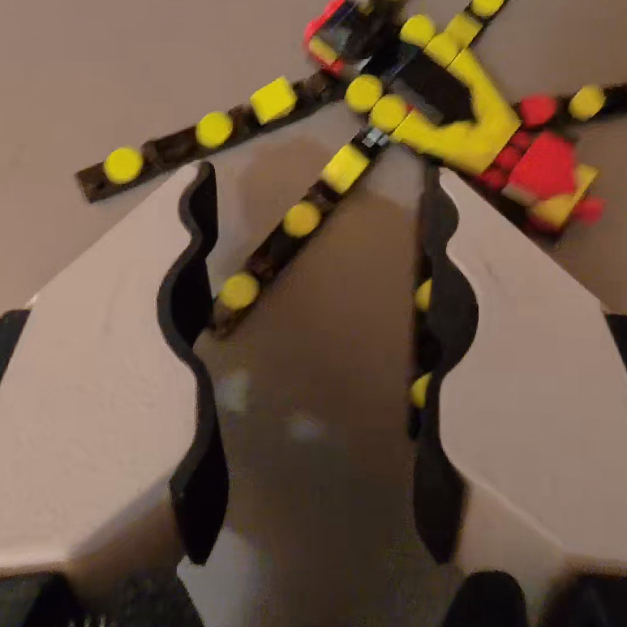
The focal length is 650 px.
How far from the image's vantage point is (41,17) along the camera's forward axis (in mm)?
171

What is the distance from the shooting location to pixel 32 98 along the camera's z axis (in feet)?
0.549

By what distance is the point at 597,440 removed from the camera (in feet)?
0.249

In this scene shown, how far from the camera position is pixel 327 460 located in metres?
0.166

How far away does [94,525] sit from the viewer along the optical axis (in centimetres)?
6.9

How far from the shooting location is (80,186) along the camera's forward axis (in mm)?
165

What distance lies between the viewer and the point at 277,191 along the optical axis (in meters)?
0.173

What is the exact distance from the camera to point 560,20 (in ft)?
0.632
